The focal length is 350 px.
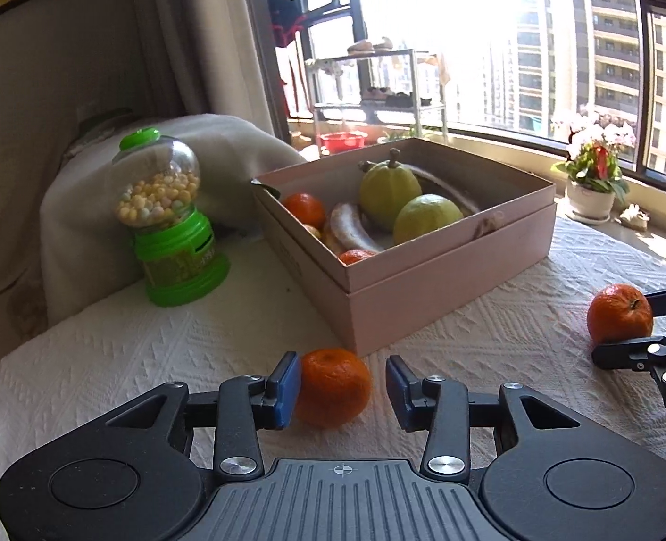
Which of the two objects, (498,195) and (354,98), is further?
(354,98)

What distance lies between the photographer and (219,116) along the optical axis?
37.5cm

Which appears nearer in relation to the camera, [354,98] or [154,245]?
[154,245]

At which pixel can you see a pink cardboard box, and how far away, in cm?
(435, 287), 21.2 cm

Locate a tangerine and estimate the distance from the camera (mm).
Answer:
(334, 387), 145 mm

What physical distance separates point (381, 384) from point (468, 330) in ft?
0.232

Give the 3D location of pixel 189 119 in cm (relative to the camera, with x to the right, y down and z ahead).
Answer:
(-18.2, -19.1, 39.2)

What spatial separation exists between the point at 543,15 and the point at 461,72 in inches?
27.55

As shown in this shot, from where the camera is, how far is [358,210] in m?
0.321

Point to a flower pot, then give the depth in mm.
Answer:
(593, 179), 1236 mm

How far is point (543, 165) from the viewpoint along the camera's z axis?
5.313ft

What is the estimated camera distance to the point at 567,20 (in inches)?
51.07

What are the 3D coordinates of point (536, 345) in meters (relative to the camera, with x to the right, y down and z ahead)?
(0.130, 0.047, 0.195)

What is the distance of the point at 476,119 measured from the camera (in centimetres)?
200.9

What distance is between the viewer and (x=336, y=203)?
0.368 meters

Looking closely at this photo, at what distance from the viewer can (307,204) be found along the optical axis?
0.321 m

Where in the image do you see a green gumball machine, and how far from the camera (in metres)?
(171, 221), 0.270 metres

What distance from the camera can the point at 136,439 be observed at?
0.205 feet

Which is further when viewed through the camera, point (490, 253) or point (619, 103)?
point (619, 103)

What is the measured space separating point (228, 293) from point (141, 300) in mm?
94

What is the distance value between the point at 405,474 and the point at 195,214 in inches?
11.06
